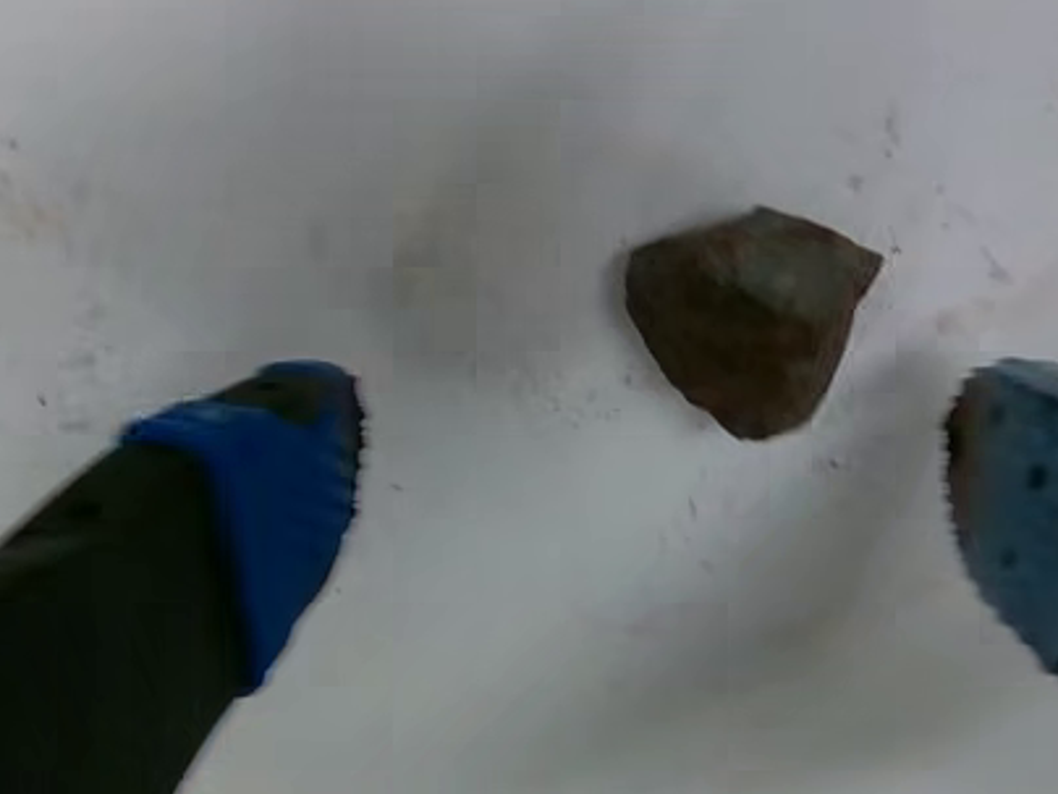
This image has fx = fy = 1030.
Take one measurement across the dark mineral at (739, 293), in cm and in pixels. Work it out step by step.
Real span ≈ 2.3 cm
Edges: (692, 403), (776, 211)
Apparent span = sqrt((776 - 692)^2 + (403 - 211)^2) = 210 px
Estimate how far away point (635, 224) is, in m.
0.114
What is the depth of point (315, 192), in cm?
11.2
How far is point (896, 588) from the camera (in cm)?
14.3
